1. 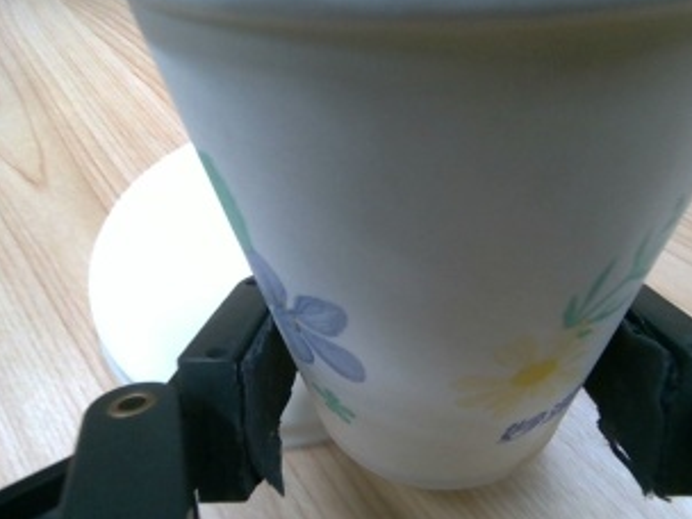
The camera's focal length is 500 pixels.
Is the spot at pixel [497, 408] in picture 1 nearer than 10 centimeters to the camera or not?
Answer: Yes.
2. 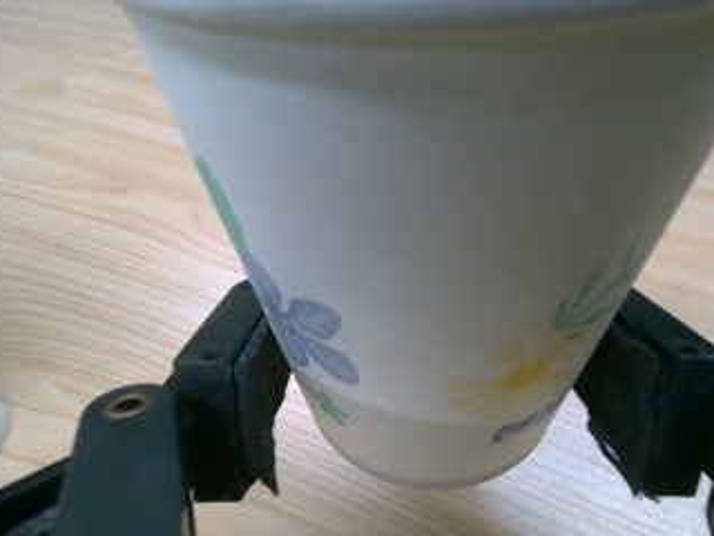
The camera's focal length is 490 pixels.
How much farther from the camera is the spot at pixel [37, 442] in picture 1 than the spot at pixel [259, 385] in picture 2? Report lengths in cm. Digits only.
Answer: 4.1
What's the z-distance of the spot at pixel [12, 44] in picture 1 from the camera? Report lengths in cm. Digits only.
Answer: 21.2
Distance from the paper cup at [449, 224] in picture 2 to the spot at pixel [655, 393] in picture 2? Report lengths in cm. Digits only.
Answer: 5.1
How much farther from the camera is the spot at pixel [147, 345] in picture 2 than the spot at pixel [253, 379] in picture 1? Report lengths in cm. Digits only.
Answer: 11.7
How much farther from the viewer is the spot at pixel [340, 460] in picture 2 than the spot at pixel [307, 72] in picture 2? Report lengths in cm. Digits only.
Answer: 11.6
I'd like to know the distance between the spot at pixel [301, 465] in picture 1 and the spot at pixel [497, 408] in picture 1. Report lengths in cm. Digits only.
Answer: 6.3
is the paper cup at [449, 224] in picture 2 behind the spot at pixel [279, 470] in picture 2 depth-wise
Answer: No.
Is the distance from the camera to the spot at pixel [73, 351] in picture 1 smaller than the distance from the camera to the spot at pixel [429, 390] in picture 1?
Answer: No.
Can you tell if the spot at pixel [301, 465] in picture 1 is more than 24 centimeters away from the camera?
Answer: No.
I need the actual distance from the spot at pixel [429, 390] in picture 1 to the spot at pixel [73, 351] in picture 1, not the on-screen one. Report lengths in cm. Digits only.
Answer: 10.7
